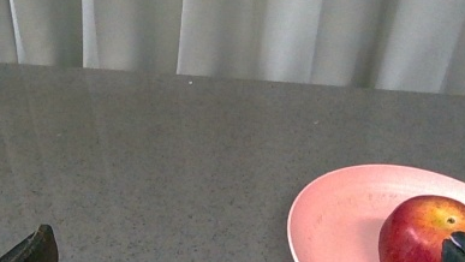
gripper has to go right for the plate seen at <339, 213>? Yep
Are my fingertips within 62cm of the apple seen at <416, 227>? Yep
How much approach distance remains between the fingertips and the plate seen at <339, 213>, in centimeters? About 29.1cm
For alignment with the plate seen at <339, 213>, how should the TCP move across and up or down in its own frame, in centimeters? 12.6cm right, 22.0cm down
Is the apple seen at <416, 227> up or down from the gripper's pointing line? Down
